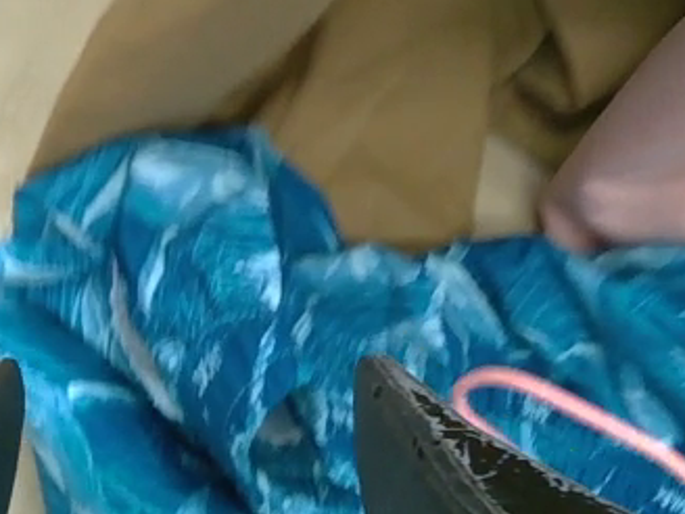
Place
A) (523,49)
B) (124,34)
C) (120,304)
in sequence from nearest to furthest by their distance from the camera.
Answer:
1. (124,34)
2. (120,304)
3. (523,49)

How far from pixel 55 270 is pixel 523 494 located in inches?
10.10

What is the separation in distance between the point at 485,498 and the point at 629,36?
0.39m

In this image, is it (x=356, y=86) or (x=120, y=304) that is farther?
(x=356, y=86)

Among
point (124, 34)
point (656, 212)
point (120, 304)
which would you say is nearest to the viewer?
point (124, 34)

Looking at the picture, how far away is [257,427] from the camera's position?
28.5 cm

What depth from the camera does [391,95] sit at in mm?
438

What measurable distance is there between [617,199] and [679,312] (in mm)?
57

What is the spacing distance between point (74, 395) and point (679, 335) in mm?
251

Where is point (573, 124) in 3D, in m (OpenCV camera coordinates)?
(0.118, -0.070, 0.484)

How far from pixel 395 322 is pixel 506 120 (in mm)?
147

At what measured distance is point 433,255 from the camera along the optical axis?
0.41 metres

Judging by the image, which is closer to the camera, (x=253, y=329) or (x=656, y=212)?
(x=253, y=329)

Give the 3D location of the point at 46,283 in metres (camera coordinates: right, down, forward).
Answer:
(-0.108, 0.009, 0.317)

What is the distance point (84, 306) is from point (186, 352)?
0.171ft

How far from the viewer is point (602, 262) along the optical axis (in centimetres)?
42.7

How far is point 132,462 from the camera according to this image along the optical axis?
0.31m

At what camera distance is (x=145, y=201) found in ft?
1.07

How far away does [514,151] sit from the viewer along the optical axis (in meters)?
0.49

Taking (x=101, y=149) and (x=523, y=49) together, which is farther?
(x=523, y=49)

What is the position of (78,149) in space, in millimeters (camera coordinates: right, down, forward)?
(-101, -41, 333)

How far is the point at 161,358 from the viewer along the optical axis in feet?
1.02

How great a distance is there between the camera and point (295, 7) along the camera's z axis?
0.31m
